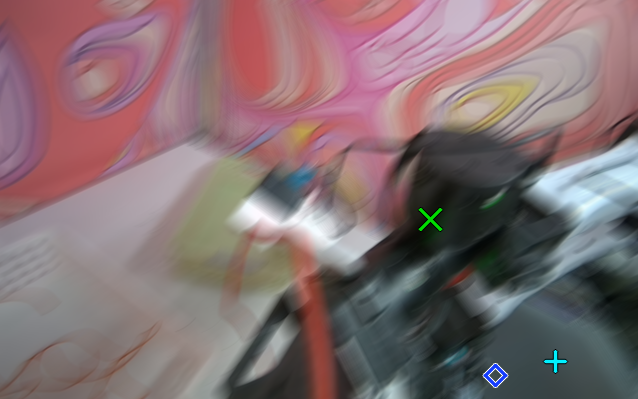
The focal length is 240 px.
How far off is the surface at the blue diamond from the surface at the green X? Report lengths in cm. Approx. 50.8 centimeters.
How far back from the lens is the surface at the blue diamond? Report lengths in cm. Approx. 47.0 centimeters.
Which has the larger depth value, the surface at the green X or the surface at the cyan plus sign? The surface at the cyan plus sign.
